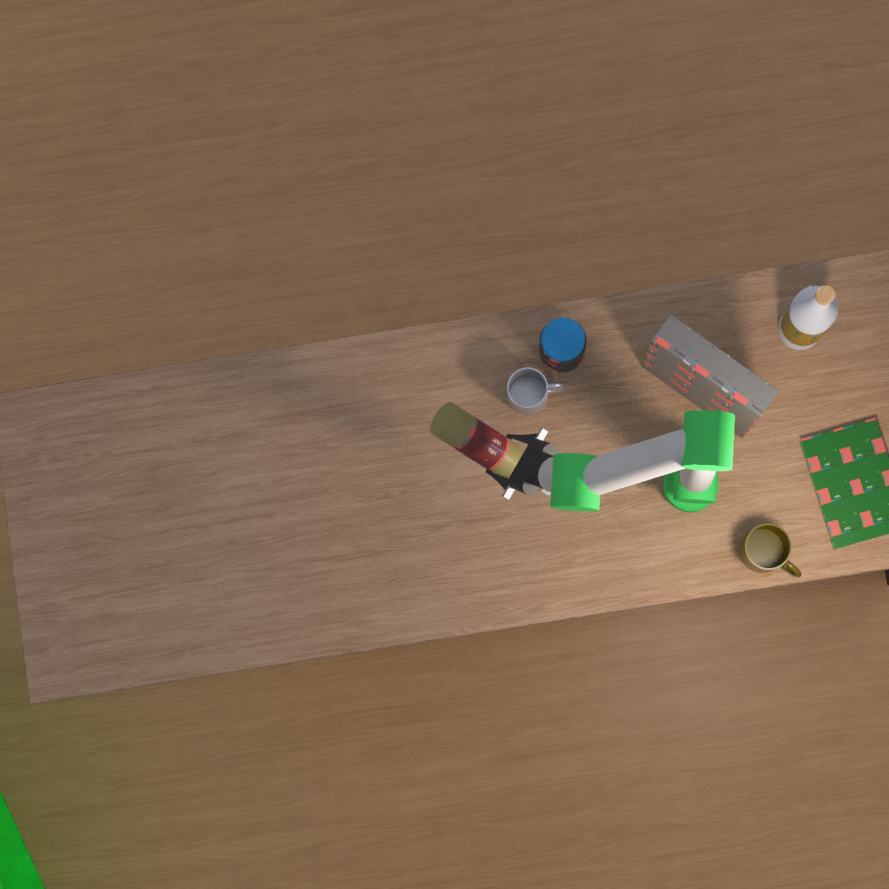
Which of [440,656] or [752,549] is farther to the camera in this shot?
[440,656]

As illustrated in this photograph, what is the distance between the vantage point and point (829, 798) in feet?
13.467

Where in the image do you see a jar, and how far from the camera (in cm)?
[562, 345], 325.1 cm

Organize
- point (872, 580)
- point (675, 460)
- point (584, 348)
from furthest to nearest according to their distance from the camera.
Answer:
point (872, 580) > point (584, 348) > point (675, 460)

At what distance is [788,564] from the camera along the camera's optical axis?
3222 millimetres

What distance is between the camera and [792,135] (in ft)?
14.070

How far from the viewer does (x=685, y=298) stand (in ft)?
11.047

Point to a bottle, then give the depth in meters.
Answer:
[476, 440], 2.996 meters

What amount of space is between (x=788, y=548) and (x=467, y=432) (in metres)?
0.636

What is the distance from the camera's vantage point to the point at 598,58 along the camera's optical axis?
4332 mm

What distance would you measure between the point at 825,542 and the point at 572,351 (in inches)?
21.81

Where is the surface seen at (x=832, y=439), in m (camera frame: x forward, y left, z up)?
(3.308, -0.675, 0.009)

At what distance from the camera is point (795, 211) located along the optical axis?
426.7 centimetres

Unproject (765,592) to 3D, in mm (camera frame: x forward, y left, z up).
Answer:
(4166, -704, -324)

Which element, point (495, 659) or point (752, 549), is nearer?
point (752, 549)

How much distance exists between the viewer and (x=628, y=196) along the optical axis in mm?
4289

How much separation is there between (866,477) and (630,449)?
0.718m

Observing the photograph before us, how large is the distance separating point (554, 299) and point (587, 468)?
5.043ft

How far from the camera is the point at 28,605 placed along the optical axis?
335.4 cm
